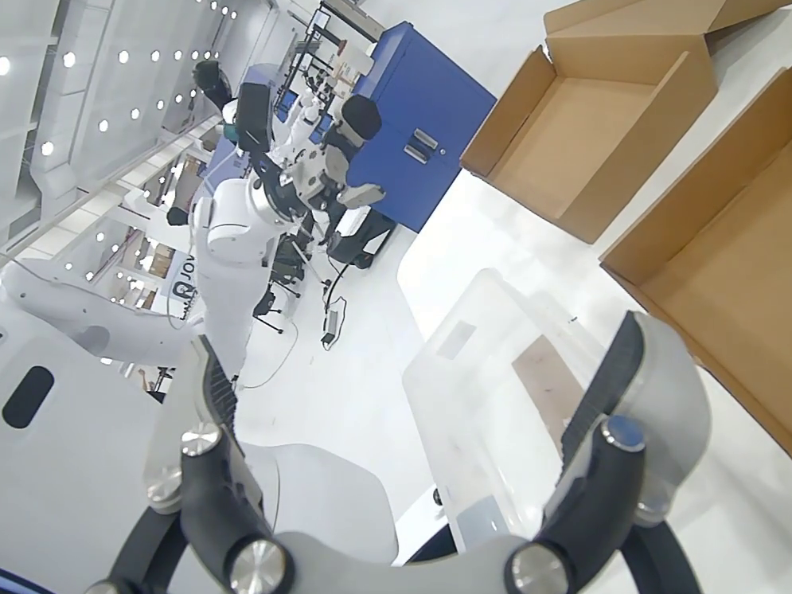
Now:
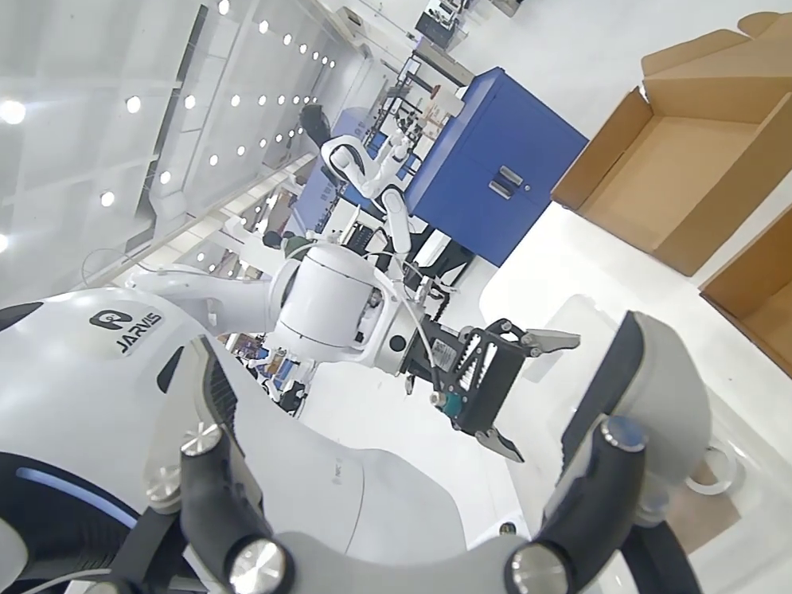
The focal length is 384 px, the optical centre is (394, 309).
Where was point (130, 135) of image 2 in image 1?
[2, 102]
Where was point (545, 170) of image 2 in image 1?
[457, 134]
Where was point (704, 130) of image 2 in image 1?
[604, 91]
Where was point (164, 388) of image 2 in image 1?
[16, 422]
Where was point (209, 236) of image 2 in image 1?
[107, 212]
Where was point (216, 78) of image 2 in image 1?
[98, 32]
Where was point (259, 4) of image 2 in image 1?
out of view
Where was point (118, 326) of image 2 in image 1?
out of view
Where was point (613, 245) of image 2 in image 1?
[520, 212]
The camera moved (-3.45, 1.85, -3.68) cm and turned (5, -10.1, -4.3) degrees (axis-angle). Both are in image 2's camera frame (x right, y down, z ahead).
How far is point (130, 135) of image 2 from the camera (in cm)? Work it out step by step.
Match in image 1: (2, 102)
Lens distortion: too large to triangulate
Estimated depth ≈ 372.9 cm
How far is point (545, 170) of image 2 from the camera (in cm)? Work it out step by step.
Match in image 1: (457, 134)
Lens distortion: small
Without the rotation = (457, 134) rotated by (-5, 10.1, 4.3) degrees = (538, 174)
Parallax in x = 538 - 545 = -7 px, too small to triangulate
Estimated depth ≈ 141.7 cm
